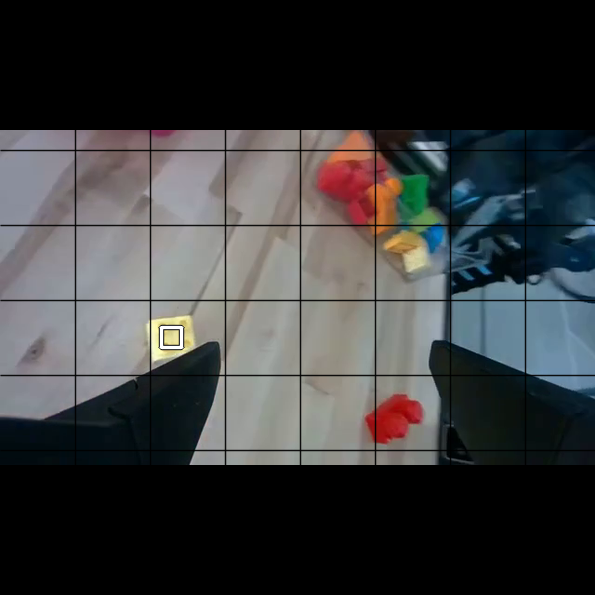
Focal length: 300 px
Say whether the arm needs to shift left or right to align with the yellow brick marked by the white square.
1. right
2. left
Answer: 2.
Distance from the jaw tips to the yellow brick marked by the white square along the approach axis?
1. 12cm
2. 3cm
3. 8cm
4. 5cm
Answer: 1.
